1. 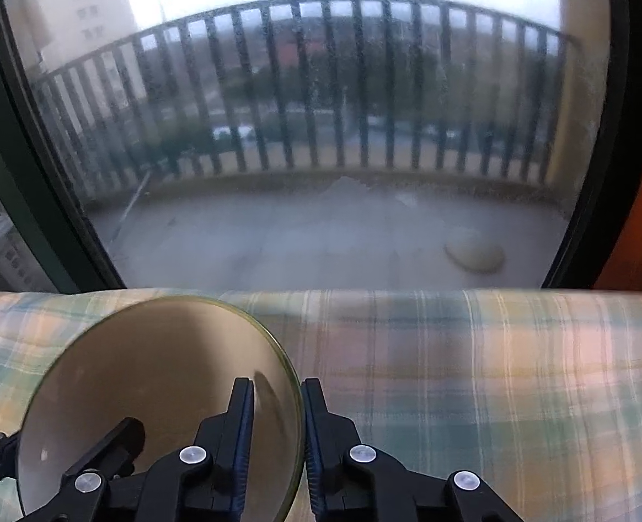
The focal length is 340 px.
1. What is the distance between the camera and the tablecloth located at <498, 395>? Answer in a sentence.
The photo places the tablecloth located at <498, 395> at a depth of 16.5 cm.
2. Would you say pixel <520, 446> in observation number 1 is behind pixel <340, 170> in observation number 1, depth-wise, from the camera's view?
No.
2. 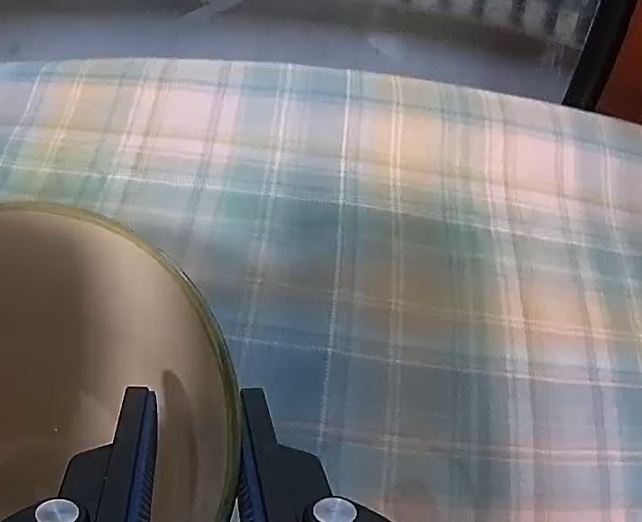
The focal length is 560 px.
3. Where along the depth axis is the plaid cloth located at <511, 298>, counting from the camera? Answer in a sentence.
In camera coordinates, the plaid cloth located at <511, 298> has a depth of 22.1 cm.
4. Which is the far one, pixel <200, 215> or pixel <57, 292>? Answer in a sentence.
Of pixel <200, 215> and pixel <57, 292>, the one farther from the camera is pixel <200, 215>.
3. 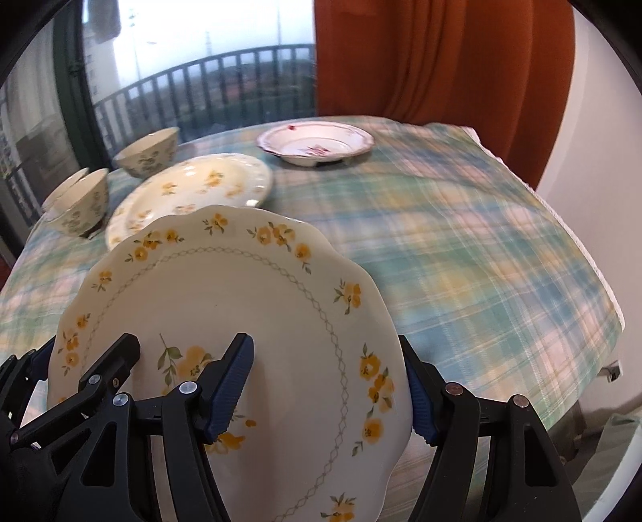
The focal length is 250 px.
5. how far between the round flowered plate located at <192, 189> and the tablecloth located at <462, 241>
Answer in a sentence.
The vector from the round flowered plate located at <192, 189> to the tablecloth located at <462, 241> has a length of 32.9 cm.
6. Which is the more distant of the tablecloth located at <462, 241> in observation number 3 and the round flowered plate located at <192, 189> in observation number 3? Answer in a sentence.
Of the tablecloth located at <462, 241> in observation number 3 and the round flowered plate located at <192, 189> in observation number 3, the one sitting further away is the round flowered plate.
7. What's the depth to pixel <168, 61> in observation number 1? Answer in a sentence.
Measured from the camera, pixel <168, 61> in observation number 1 is 28.5 cm away.
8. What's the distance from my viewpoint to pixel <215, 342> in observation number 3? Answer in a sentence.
Pixel <215, 342> in observation number 3 appears at a camera distance of 12.3 cm.
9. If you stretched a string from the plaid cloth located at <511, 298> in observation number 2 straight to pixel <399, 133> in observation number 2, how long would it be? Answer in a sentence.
A straight line from the plaid cloth located at <511, 298> in observation number 2 to pixel <399, 133> in observation number 2 would be 9.6 cm long.
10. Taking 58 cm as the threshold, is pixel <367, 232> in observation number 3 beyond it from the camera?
No.
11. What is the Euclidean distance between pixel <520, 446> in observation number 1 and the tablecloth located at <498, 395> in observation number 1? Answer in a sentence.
Going straight from pixel <520, 446> in observation number 1 to the tablecloth located at <498, 395> in observation number 1 covers 3.4 cm.
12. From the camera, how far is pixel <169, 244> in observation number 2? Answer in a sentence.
The distance from the camera to pixel <169, 244> in observation number 2 is 21.4 cm.
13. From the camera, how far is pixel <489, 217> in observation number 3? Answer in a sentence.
The range from the camera to pixel <489, 217> in observation number 3 is 26.1 cm.
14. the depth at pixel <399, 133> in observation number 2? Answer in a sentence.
Relative to the camera, pixel <399, 133> in observation number 2 sits at a depth of 26.4 cm.
